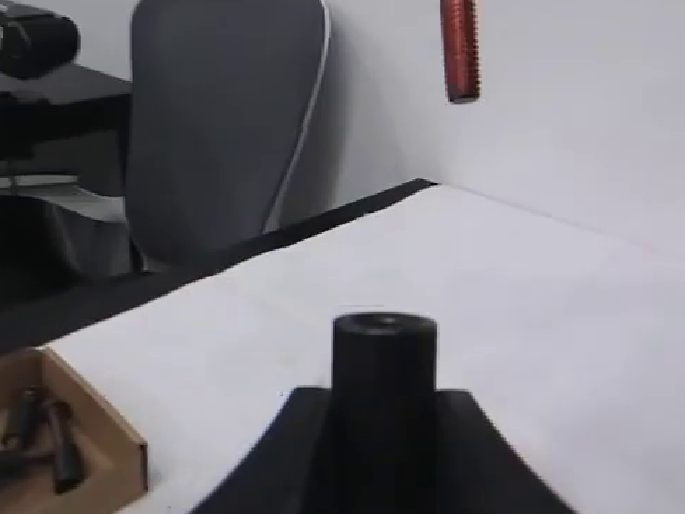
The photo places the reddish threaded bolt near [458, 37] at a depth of 17.1 cm.
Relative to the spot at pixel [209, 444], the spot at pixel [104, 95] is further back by 90.1 cm.
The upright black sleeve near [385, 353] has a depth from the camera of 10.5 cm.
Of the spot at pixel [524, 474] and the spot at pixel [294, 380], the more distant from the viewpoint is the spot at pixel [294, 380].
